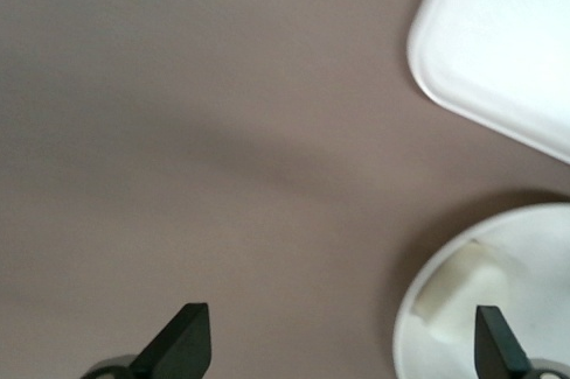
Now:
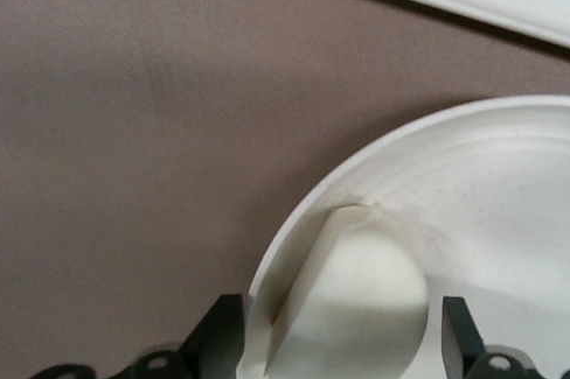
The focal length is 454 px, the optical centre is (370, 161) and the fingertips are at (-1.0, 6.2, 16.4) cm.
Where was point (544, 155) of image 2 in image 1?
out of view
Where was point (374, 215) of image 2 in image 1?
[488, 255]
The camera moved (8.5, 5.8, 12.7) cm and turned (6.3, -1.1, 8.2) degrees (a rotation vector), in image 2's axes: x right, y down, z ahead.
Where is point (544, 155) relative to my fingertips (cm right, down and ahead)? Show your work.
In image 1: out of view, so can't triangulate
Depth by eye ≈ 15.1 cm
Right of the camera = (x − centre x) × depth ÷ focal length = (544 − 370) × 15.1 ÷ 454 = 5.8 cm
Down from the camera = (y − centre y) × depth ÷ focal length = (155 − 161) × 15.1 ÷ 454 = -0.2 cm
Offset = (right, down, depth) − fingertips = (5.8, -0.2, 15.1) − (-1.0, 6.2, 16.4) = (6.8, -6.4, -1.3) cm
Between the fingers? no
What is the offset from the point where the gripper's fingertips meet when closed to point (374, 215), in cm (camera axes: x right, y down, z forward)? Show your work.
In image 1: (488, 255)
Lens distortion: small
With the camera's turn undone = (488, 255) rotated by (-6.3, 1.1, -8.2) degrees = (517, 290)
Shift in x = 517 − 374 = 143 px
Pixels from centre = 517 − 370 = 147 px
Depth = (focal length × move right − pixels from centre × move ahead) ÷ shift = (454 × 8.5 − 147 × 12.7) ÷ 143 = (3859 − 1866.9) ÷ 143 = 1992.1 ÷ 143 = 13.9 cm
Right of the camera = (x − centre x) × depth ÷ focal length = (374 − 370) × 13.9 ÷ 454 = 0.1 cm
Down from the camera = (y − centre y) × depth ÷ focal length = (215 − 161) × 13.9 ÷ 454 = 1.7 cm
Offset = (right, down, depth) − fingertips = (0.1, 1.7, 13.9) − (-1.0, 6.2, 16.4) = (1.1, -4.5, -2.5) cm
Between the fingers? no
